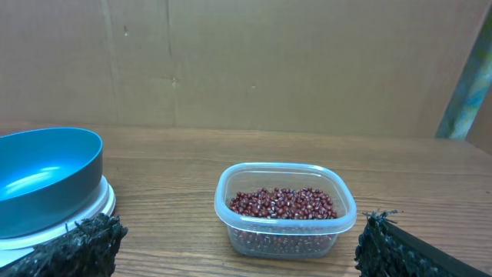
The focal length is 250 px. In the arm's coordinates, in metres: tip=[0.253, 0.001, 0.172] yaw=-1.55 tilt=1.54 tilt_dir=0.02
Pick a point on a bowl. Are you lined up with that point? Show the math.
Bowl: pixel (51, 157)
Going straight down, the gripper lands: below the picture
Gap right in the picture: about -0.281 m
Gap up in the picture: about 0.243 m
Picture right, in the arm's axes = (cos(yaw), sin(yaw)) = (cos(-1.55), sin(-1.55)) = (0.021, -1.000)
Picture up, in the arm's axes = (-sin(yaw), cos(yaw)) = (1.000, 0.021)
Move = gap right * picture right + gap up * picture up = -0.281 * (0.021, -1.000) + 0.243 * (1.000, 0.021) = (0.237, 0.286) m
New position = tip + move = (0.253, 0.001) + (0.237, 0.286) = (0.490, 0.287) m
Distance to move = sqrt(0.237^2 + 0.286^2) = 0.371 m
Lined up (within 0.02 m)? 0.371 >= 0.02, so no
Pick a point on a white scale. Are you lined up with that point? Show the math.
White scale: pixel (16, 246)
Going straight down, the gripper lands: below the picture
Gap right in the picture: about -0.235 m
Gap up in the picture: about 0.112 m
Picture right, in the arm's axes = (cos(yaw), sin(yaw)) = (cos(-1.55), sin(-1.55)) = (0.021, -1.000)
Picture up, in the arm's axes = (-sin(yaw), cos(yaw)) = (1.000, 0.021)
Move = gap right * picture right + gap up * picture up = -0.235 * (0.021, -1.000) + 0.112 * (1.000, 0.021) = (0.107, 0.237) m
New position = tip + move = (0.253, 0.001) + (0.107, 0.237) = (0.360, 0.238) m
Distance to move = sqrt(0.107^2 + 0.237^2) = 0.260 m
Lined up (within 0.02 m)? 0.260 >= 0.02, so no
